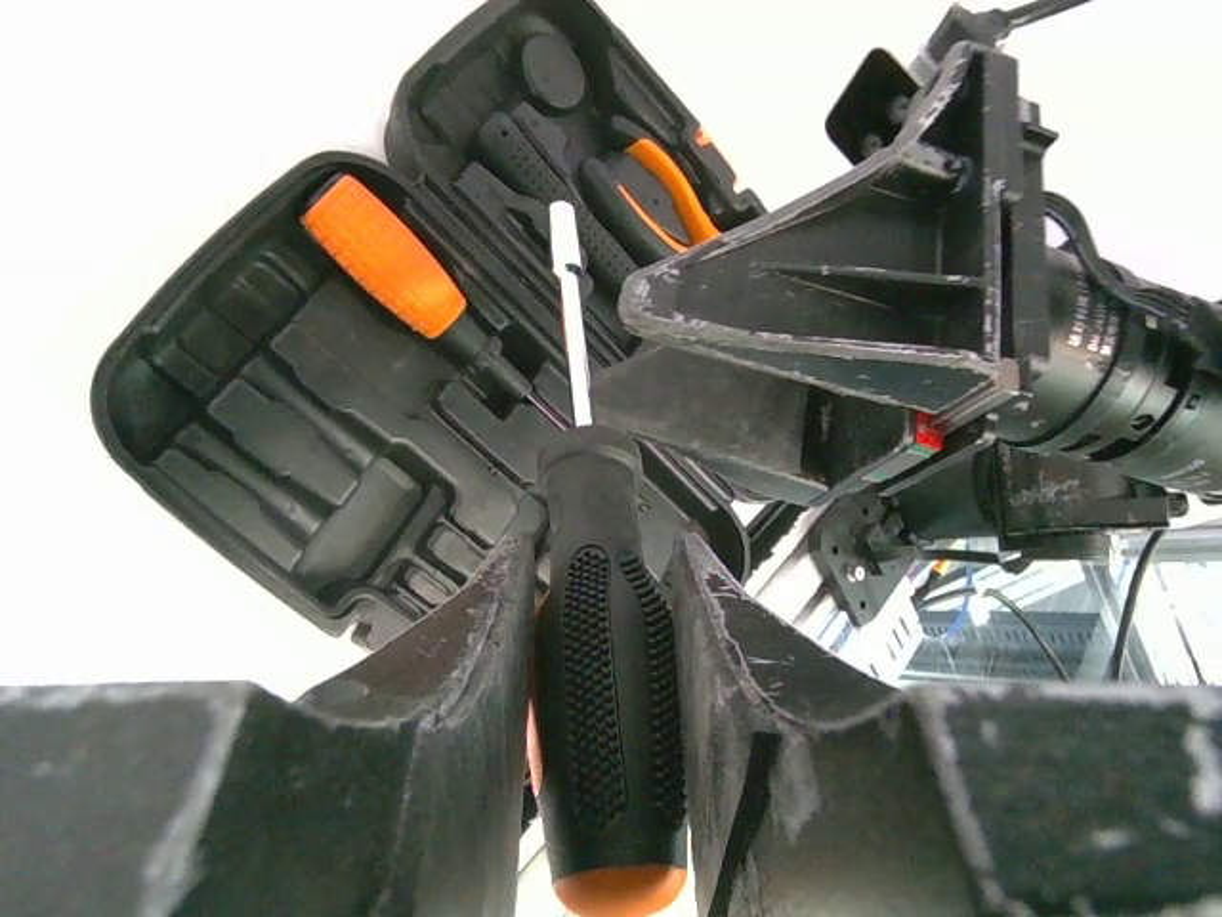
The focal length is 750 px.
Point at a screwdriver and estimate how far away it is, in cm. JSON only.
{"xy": [371, 243], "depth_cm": 26.3}
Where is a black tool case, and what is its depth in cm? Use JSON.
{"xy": [340, 459], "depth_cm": 25.5}
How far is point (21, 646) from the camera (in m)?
0.215
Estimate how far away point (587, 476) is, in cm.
14.8
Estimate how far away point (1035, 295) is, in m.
0.180
